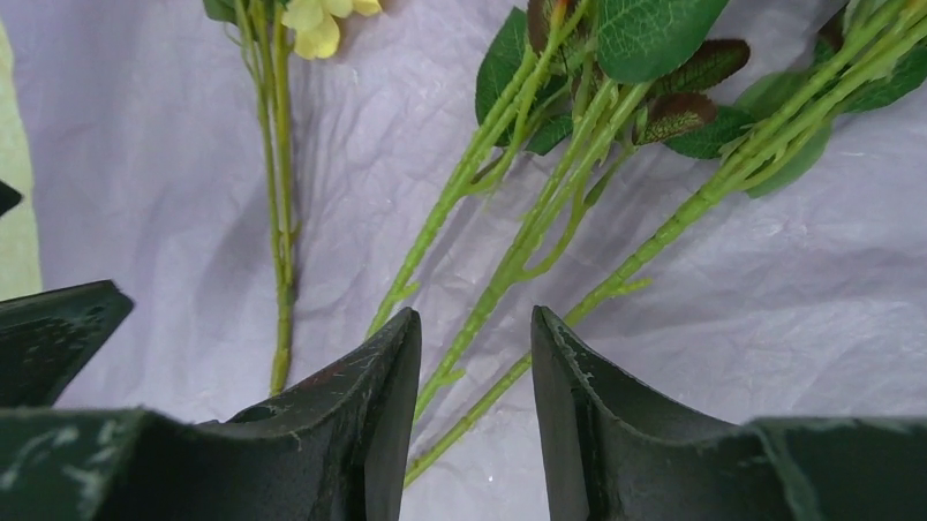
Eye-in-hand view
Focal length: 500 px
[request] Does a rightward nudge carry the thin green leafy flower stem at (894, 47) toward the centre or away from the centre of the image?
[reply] away from the centre
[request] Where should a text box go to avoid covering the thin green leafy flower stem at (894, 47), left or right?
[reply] left
